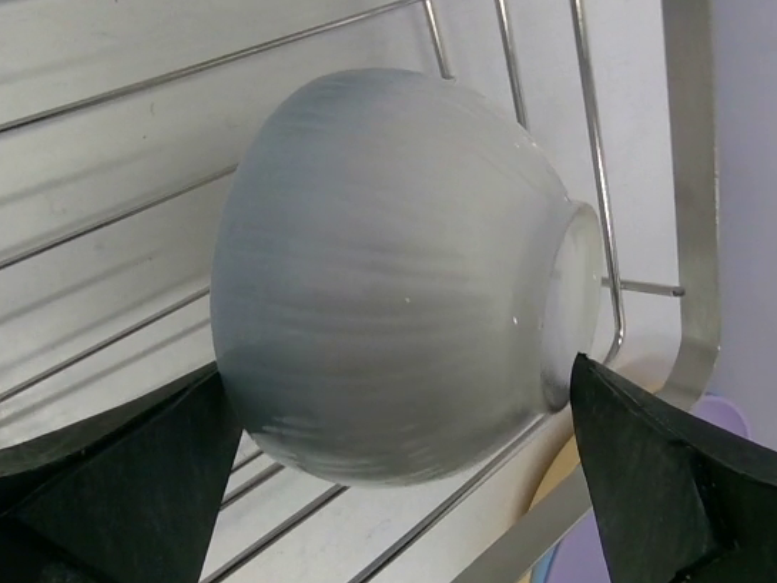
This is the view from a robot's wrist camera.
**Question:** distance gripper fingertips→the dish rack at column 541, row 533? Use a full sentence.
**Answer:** The gap between the jaw tips and the dish rack at column 541, row 533 is about 6 centimeters.

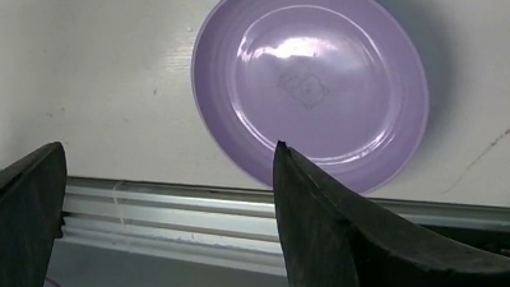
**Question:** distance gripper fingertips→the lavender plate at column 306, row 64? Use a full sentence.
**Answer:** The gap between the jaw tips and the lavender plate at column 306, row 64 is about 31 centimeters.

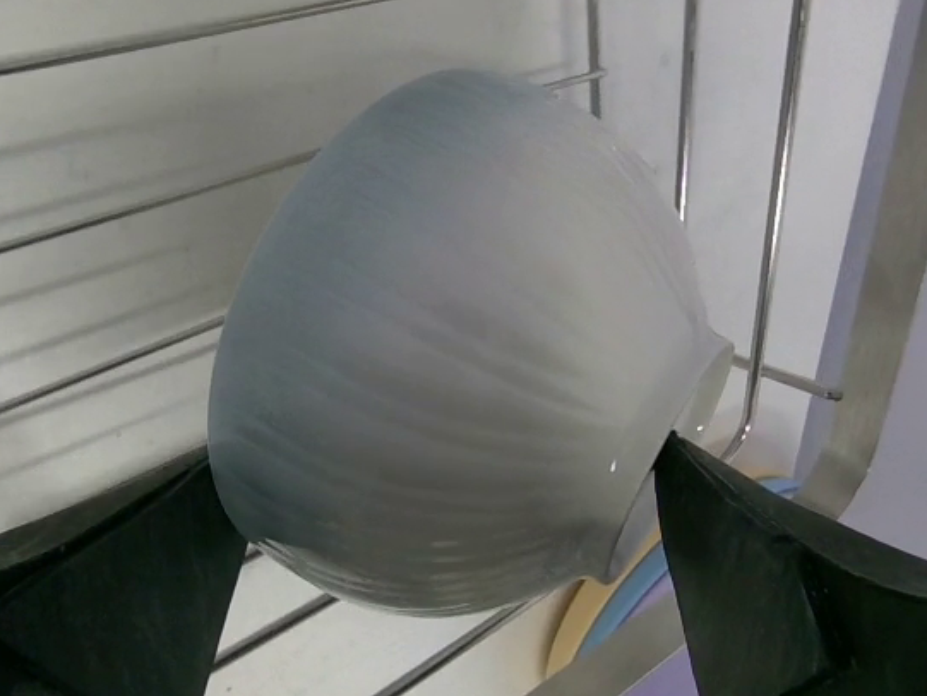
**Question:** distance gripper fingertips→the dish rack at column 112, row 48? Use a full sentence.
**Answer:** The gap between the jaw tips and the dish rack at column 112, row 48 is about 11 centimeters.

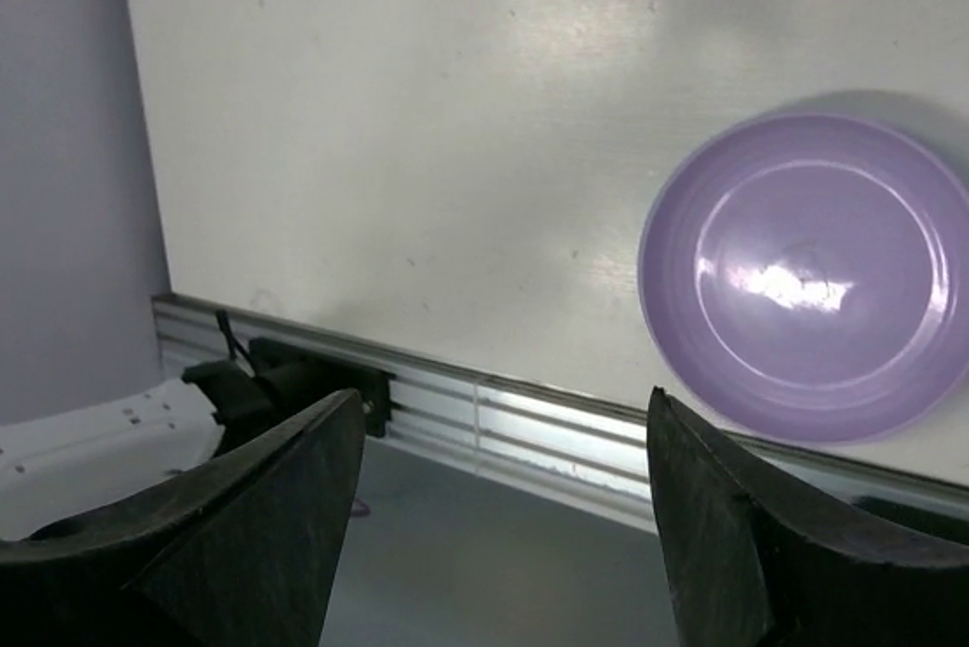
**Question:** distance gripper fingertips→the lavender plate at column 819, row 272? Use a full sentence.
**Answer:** The gap between the jaw tips and the lavender plate at column 819, row 272 is about 34 centimeters.

